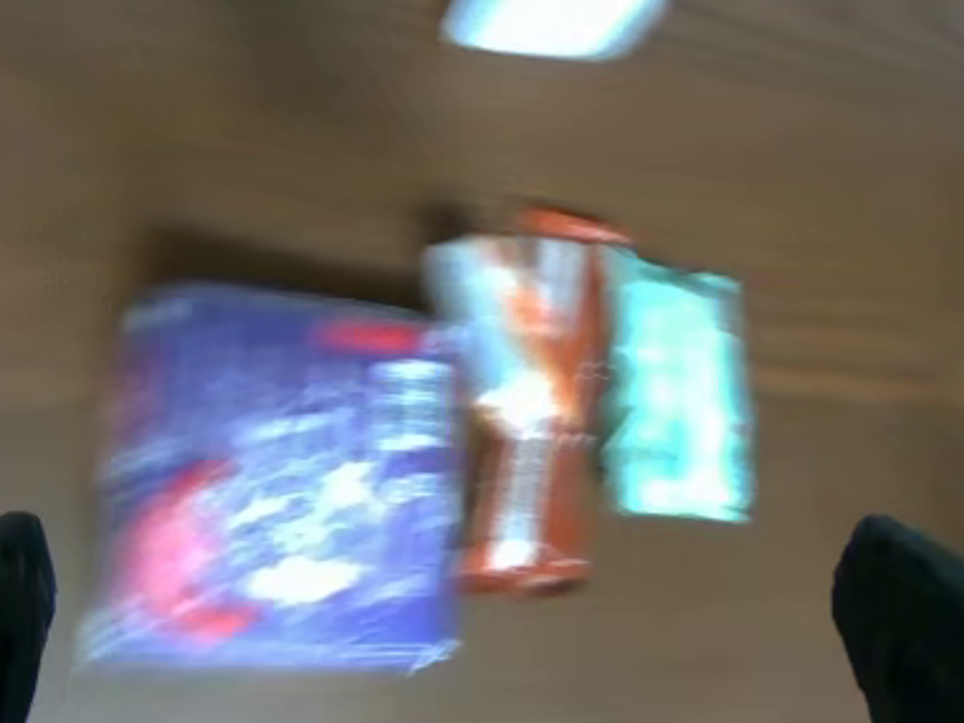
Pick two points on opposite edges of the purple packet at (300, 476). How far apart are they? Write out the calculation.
Actual size: about 12.4 cm
Edges: (103, 473), (454, 480)
Size in the image = sqrt((454 - 103)^2 + (480 - 473)^2) = 351 px
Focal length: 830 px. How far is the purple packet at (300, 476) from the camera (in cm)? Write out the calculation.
Depth = focal length * actual size / size in the image = 830 * 12.4 / 351 = 29.3 cm
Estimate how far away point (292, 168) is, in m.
0.371
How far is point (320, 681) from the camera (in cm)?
32.7
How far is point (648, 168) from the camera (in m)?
0.442
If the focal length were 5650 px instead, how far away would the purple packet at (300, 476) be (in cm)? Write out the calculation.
Depth = focal length * actual size / size in the image = 5650 * 12.4 / 351 = 199.6 cm
